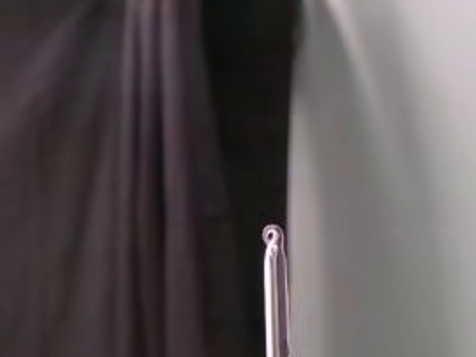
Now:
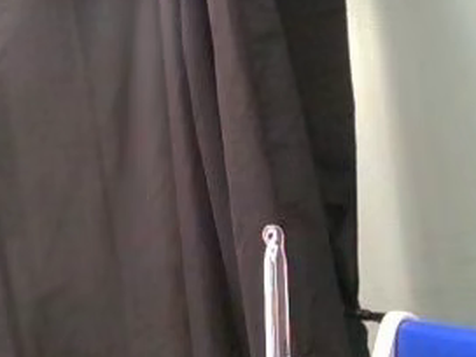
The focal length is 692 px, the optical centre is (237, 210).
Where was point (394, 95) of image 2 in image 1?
[326, 269]
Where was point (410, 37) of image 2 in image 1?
[344, 221]
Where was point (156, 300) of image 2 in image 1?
out of view
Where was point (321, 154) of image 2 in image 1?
[254, 319]
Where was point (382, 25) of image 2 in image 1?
[320, 204]
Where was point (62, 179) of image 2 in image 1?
[3, 321]
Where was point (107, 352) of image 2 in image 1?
out of view
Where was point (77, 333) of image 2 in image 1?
out of view
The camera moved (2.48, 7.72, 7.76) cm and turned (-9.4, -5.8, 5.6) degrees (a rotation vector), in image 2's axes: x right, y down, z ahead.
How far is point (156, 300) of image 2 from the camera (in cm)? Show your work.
Same point in image 1: out of view, so can't triangulate
Depth ~ 111.5 cm
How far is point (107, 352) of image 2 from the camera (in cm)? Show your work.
Same point in image 1: out of view, so can't triangulate
Depth ~ 114.2 cm
